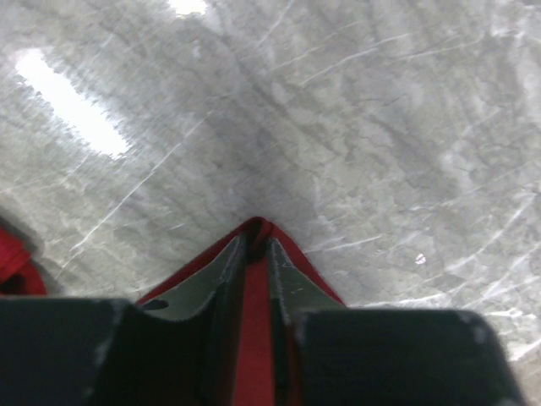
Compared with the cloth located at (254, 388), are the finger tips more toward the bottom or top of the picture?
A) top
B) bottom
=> A
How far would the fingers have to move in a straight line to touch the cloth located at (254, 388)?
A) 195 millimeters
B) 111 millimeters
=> B
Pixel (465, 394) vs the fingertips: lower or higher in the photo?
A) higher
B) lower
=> B
